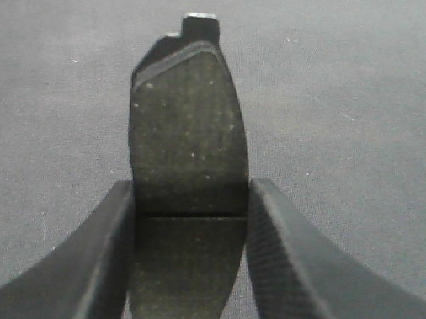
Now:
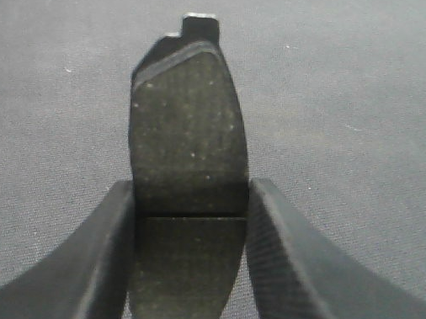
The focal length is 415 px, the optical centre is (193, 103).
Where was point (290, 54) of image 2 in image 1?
[290, 47]
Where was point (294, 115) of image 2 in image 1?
[293, 105]
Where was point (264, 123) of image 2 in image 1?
[264, 112]
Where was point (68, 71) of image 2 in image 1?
[74, 61]
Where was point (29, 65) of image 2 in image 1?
[36, 55]
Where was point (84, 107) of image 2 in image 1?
[90, 95]
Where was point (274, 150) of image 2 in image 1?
[273, 138]
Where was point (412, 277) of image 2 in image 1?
[406, 258]
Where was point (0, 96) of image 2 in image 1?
[8, 84]
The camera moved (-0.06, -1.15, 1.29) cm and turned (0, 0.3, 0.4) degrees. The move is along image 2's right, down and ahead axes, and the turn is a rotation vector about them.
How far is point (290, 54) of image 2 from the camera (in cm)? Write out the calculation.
Match in image 1: (290, 47)
Lens distortion: small
Without the rotation = (290, 47) rotated by (0, -0.3, -0.4) degrees = (287, 46)
Disparity in y = 46 − 54 = -8 px, too small to triangulate
Depth by eye ≈ 52.9 cm
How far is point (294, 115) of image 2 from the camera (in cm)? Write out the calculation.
Match in image 1: (293, 105)
Lens distortion: small
Without the rotation = (293, 105) rotated by (0, -0.3, -0.4) degrees = (291, 104)
Disparity in y = 104 − 115 = -11 px
Pixels from centre = 104 − 103 = 1 px
Depth = (focal length × move down − pixels from centre × move ahead) ÷ disparity = (415 × (-1.15) − 1 × 1.29) ÷ (-11) = (-477.25 − 1.29) ÷ (-11) = -478.54 ÷ (-11) = 43.5 cm
